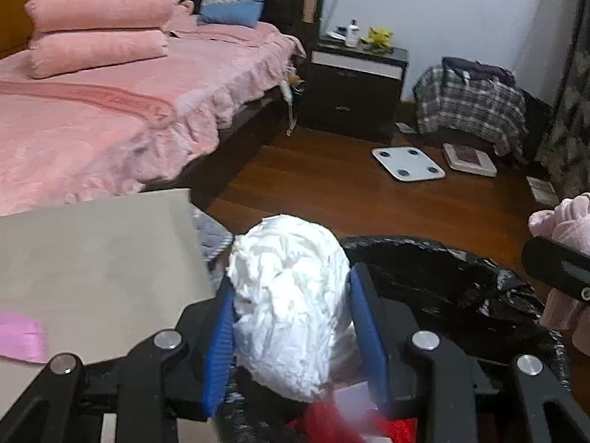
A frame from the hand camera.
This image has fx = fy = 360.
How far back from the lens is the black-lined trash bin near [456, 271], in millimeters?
Approx. 384 millimeters.
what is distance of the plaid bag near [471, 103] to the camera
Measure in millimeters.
Approx. 1675 millimeters.
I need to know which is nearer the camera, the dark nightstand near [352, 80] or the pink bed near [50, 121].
The pink bed.
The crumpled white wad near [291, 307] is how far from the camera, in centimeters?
Approx. 9.9 centimeters.
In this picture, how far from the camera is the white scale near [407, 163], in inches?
Approx. 65.7 inches.
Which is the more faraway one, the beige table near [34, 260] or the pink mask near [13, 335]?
The beige table.
